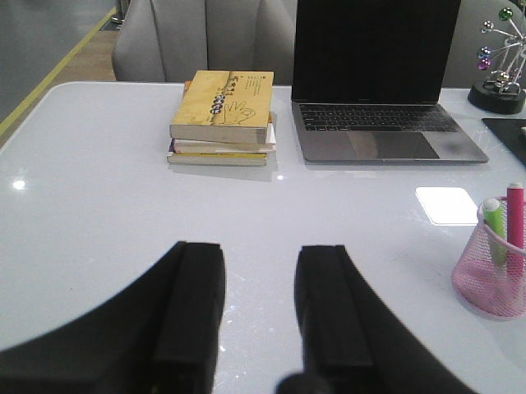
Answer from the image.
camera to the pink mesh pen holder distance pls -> 0.411m
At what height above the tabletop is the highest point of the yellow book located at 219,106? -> 0.069m
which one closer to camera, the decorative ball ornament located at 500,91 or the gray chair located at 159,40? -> the decorative ball ornament
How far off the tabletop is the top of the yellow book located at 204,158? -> 0.017m
